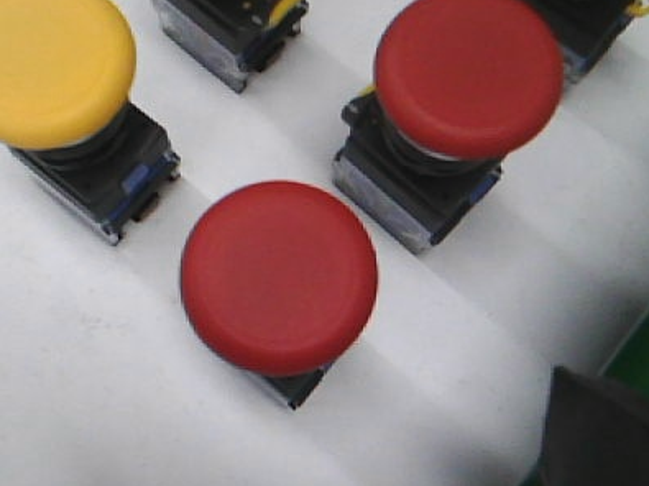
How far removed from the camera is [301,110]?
0.244 metres

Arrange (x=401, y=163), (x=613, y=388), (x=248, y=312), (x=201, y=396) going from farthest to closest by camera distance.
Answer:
(x=201, y=396), (x=401, y=163), (x=248, y=312), (x=613, y=388)

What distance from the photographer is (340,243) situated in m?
0.154

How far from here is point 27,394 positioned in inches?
8.46

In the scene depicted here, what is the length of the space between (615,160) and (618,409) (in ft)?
0.550

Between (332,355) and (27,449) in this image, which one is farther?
(27,449)

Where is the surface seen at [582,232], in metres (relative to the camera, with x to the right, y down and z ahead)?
(0.074, -0.003, 0.239)

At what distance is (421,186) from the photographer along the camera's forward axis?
0.651 ft

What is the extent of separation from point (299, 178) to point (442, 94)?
8.0 cm

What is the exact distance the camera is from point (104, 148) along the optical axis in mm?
183

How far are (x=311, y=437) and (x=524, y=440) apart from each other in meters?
0.057

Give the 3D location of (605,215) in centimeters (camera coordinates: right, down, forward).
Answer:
(8.0, -0.8, 24.0)

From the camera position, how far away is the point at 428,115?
16.3 cm

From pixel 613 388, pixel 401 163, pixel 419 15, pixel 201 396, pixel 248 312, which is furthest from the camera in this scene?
pixel 201 396

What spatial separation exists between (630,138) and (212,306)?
0.506 feet

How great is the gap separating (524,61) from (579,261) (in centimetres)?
8.6

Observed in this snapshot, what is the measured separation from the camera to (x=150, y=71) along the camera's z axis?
9.61 inches

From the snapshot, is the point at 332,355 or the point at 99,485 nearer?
the point at 332,355

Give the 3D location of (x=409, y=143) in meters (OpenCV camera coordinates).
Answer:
(0.019, -0.022, 0.179)

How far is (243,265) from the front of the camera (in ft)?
0.499

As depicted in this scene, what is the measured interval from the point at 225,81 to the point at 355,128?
5.8cm

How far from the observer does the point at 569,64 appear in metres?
0.234

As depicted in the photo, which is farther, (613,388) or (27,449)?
(27,449)
